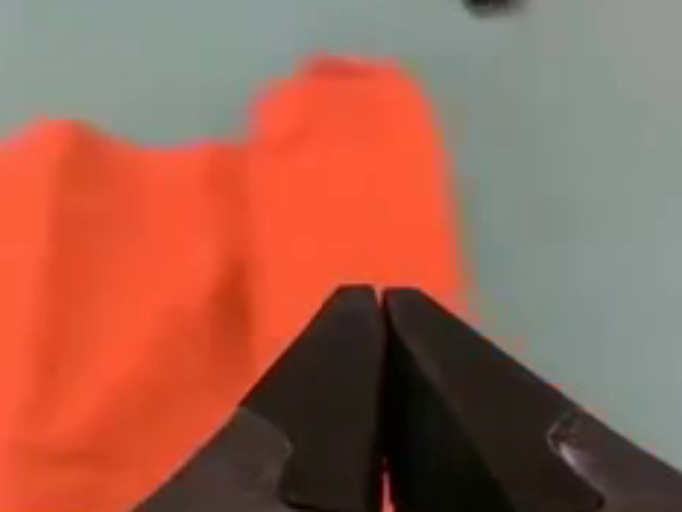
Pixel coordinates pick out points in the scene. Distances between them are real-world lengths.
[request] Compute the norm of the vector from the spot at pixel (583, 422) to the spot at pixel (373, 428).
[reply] roughly 16mm
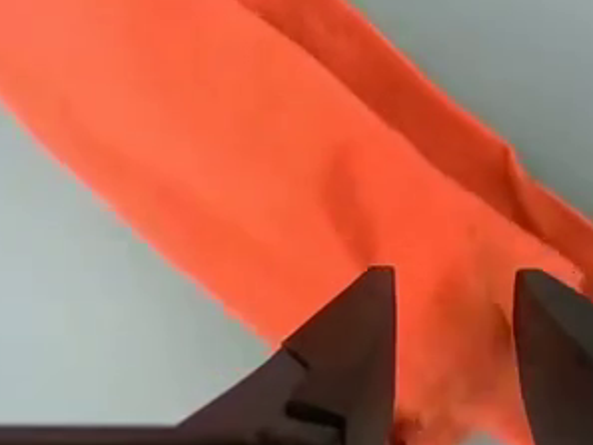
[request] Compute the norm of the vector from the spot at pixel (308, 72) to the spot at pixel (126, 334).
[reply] roughly 117mm
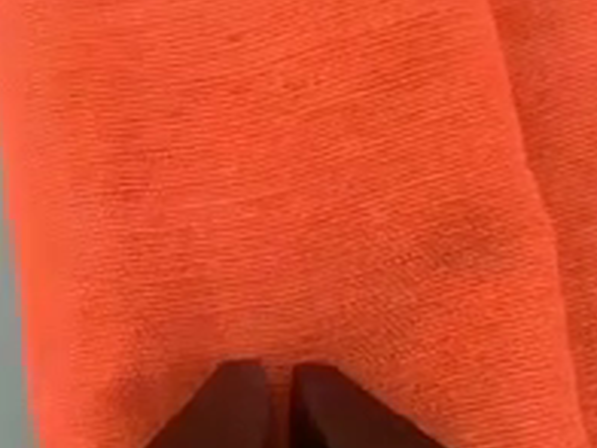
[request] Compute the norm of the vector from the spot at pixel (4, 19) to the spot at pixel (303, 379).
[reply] roughly 57mm
